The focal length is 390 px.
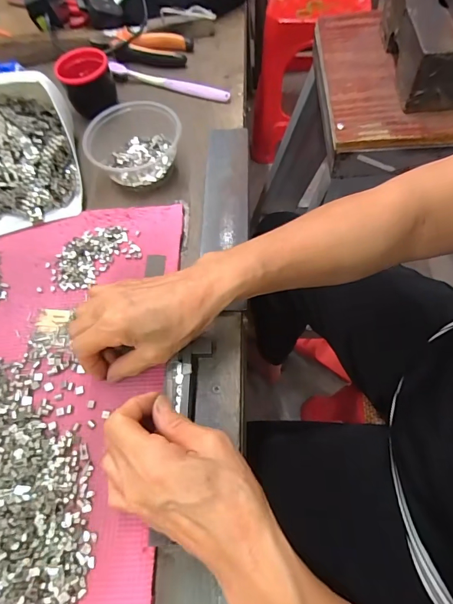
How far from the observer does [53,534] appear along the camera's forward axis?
28.5cm

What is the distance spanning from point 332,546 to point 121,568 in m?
0.319

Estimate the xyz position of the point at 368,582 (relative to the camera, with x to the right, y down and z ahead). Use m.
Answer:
(0.165, 0.326, 0.450)

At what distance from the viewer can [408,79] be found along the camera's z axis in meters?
0.503

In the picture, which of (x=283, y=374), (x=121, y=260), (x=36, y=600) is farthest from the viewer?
(x=283, y=374)

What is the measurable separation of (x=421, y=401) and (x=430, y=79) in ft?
1.267

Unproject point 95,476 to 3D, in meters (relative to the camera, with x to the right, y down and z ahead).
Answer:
(-0.103, 0.138, 0.305)

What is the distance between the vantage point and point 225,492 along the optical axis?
0.223 m

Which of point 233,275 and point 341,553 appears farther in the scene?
point 341,553

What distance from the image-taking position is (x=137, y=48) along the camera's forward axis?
55.1 cm

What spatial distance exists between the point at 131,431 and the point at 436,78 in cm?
52.7

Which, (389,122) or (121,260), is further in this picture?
(389,122)

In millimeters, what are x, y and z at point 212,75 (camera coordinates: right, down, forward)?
(-20, -313, 534)

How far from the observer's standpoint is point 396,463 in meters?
0.413

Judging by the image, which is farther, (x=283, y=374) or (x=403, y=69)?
(x=283, y=374)

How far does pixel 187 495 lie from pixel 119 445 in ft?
0.174

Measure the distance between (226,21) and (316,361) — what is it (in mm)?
769

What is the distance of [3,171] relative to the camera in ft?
1.398

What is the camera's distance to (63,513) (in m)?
0.292

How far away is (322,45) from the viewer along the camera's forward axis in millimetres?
606

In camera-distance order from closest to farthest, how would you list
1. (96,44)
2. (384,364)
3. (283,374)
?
(384,364) → (96,44) → (283,374)

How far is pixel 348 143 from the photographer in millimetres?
508

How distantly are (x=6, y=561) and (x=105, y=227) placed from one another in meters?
0.301
